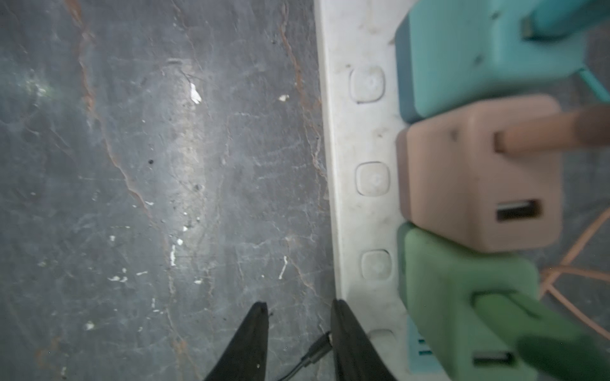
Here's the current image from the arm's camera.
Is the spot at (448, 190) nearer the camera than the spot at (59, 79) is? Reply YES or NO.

YES

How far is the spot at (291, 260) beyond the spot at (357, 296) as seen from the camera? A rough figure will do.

30 millimeters

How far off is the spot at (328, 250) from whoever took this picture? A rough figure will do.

140 millimeters

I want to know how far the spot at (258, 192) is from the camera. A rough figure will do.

137 millimeters

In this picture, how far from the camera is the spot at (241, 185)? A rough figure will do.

137 millimeters

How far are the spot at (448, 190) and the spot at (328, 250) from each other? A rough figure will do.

86 millimeters

